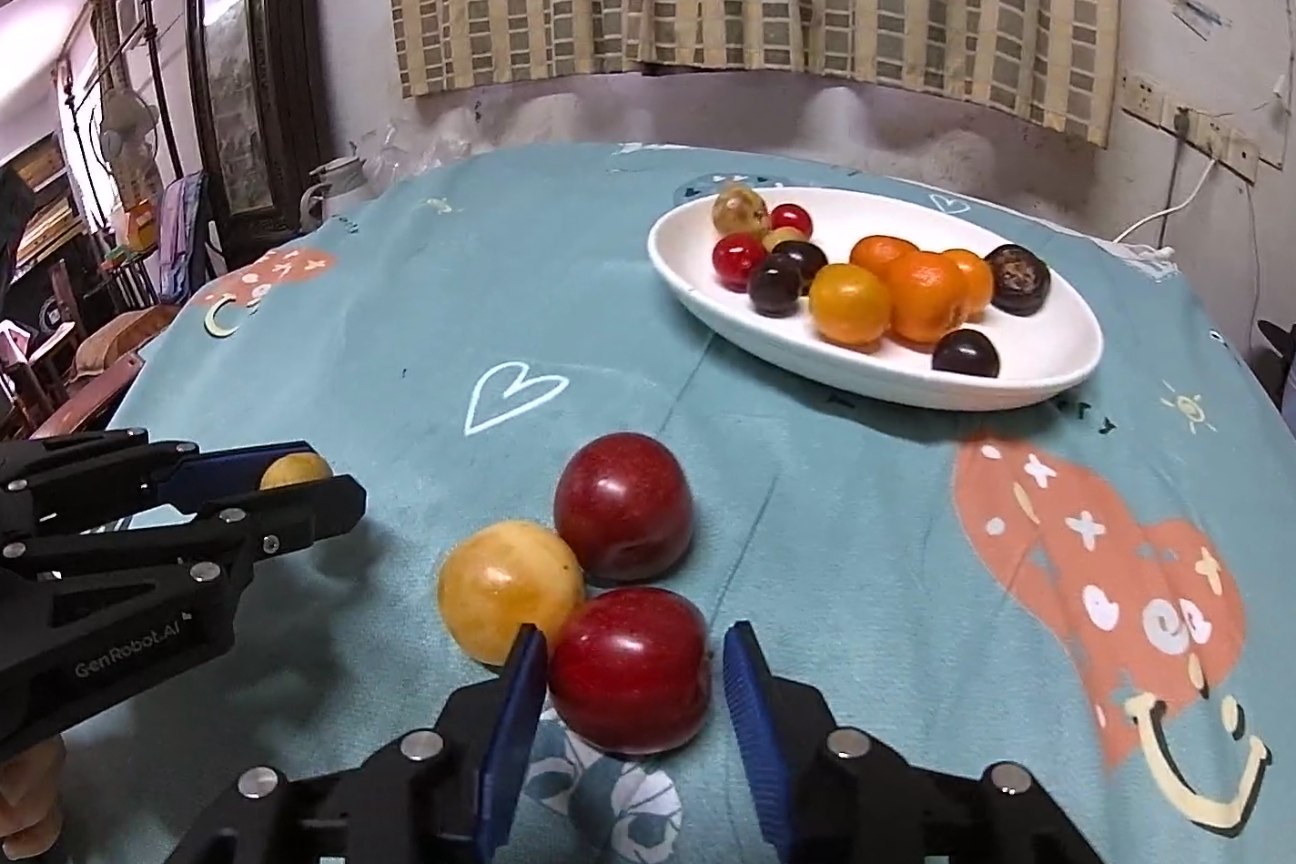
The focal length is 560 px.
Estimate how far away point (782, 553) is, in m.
0.165
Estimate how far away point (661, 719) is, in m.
0.111
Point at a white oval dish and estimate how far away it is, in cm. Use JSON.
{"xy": [1052, 357], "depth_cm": 22.2}
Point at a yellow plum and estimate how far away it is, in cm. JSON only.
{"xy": [508, 588], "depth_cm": 13.0}
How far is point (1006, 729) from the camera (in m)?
0.115
